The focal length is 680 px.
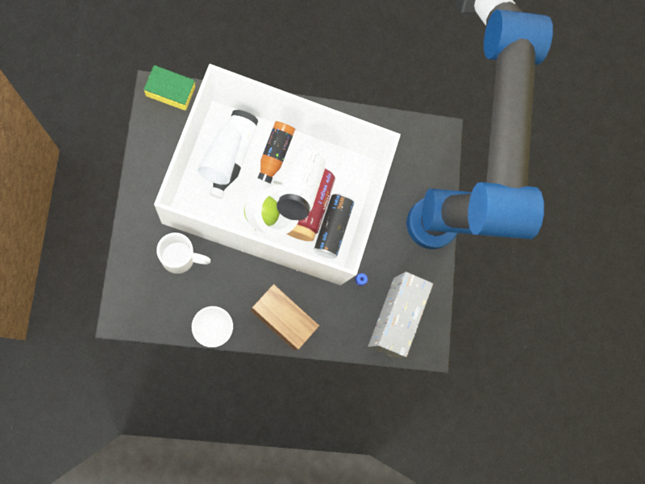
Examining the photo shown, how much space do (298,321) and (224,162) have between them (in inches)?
13.67

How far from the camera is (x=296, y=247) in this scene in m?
1.452

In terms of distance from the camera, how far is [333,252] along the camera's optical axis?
1.411m

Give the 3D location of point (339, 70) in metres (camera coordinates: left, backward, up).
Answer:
(-0.060, -2.345, 0.594)

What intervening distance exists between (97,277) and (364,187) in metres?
1.018

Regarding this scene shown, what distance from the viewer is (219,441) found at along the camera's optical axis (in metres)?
2.066

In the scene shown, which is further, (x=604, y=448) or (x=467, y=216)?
(x=604, y=448)

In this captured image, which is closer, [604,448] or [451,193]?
[451,193]

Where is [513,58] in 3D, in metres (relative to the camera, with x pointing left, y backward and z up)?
(-0.333, -1.176, 0.319)

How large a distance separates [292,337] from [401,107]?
1.256 metres

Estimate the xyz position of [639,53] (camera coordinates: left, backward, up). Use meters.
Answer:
(-1.191, -2.539, 0.707)

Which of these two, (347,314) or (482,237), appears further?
(482,237)

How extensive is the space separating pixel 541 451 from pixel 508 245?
68.5 cm

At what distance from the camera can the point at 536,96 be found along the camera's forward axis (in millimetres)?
2442

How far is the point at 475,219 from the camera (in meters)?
1.106

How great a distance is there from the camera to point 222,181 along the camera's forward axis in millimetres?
1379

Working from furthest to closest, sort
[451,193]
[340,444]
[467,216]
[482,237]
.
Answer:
[482,237] > [340,444] > [451,193] > [467,216]

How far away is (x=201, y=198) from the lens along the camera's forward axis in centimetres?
144.0

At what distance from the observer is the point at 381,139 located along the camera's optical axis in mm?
1396

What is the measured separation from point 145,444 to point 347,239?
85.4 centimetres

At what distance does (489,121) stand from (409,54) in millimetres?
369

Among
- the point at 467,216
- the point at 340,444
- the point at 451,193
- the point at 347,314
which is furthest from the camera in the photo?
the point at 340,444

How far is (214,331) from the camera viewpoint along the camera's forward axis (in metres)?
1.394
